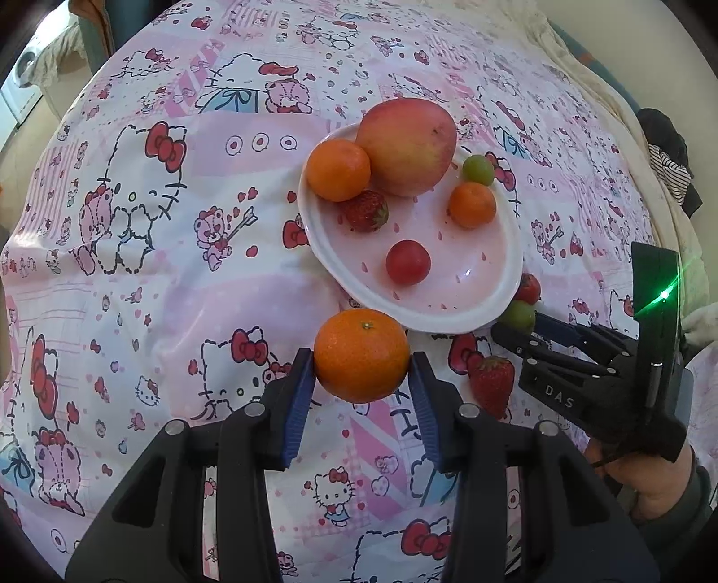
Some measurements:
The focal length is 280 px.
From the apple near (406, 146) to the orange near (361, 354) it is 13.8cm.
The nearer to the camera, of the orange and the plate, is the orange.
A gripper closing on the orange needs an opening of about 4.0cm.
